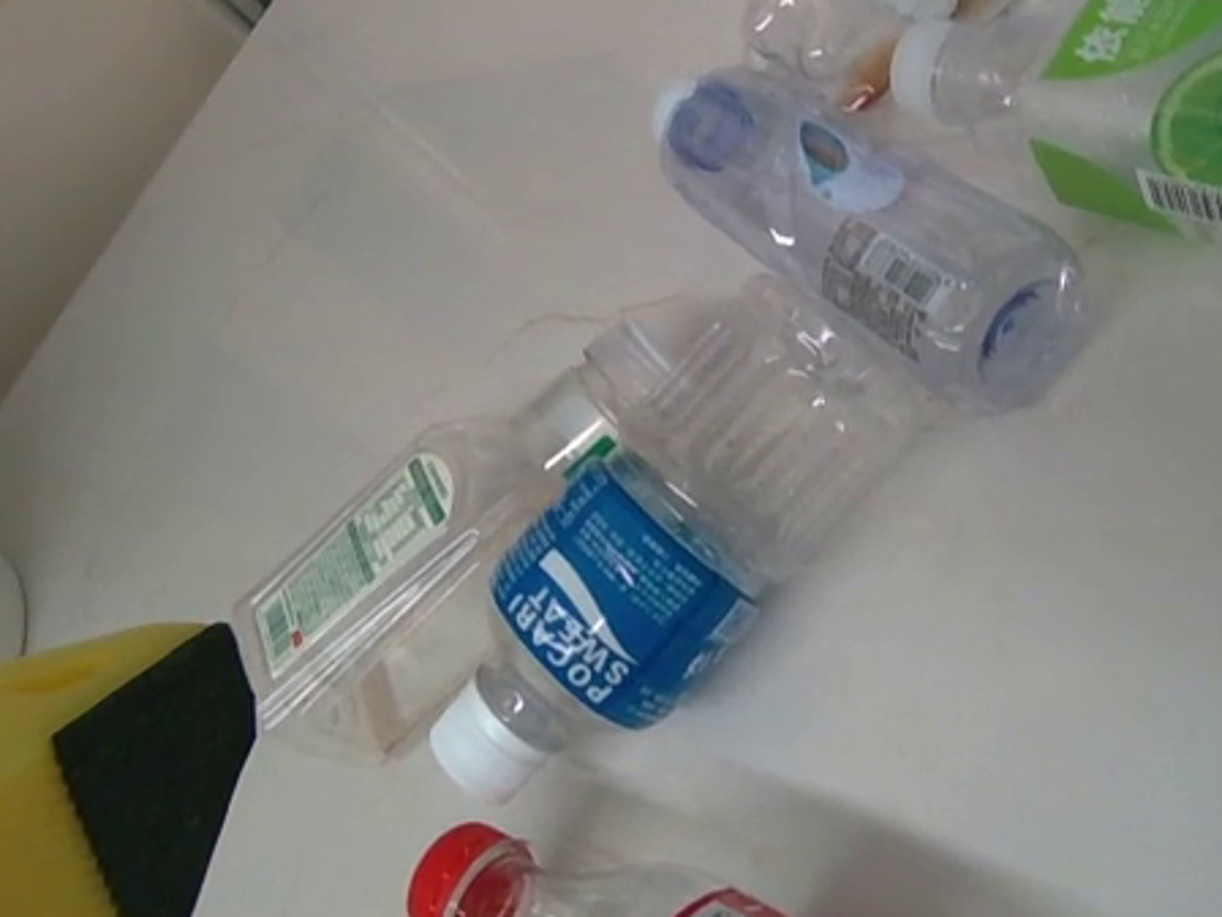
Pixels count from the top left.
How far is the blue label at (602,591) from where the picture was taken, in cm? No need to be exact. About 27 cm.
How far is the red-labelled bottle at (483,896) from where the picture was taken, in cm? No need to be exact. About 26 cm.
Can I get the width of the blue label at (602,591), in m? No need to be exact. About 0.06 m.
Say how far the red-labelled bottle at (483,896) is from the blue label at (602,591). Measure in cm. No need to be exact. ~8 cm
